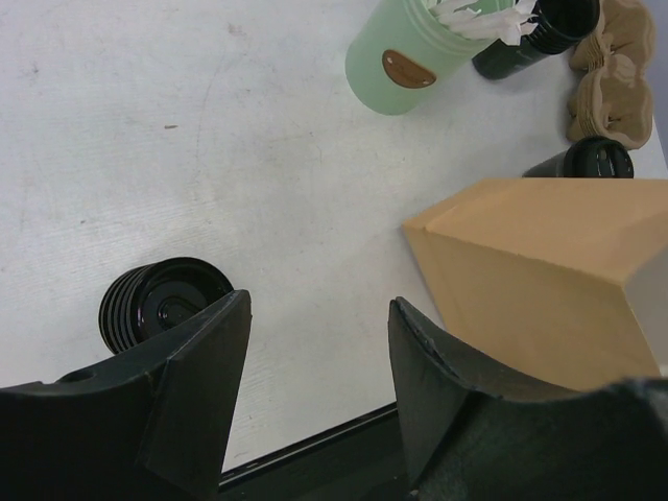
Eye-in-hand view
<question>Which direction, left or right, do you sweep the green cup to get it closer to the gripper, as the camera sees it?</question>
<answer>left</answer>
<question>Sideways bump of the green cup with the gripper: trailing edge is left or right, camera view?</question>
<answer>left</answer>
